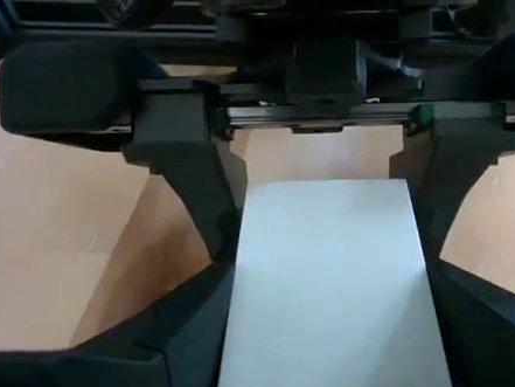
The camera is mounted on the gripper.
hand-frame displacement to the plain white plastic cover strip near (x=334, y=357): Left 0 centimetres; down 1 centimetre; back 3 centimetres
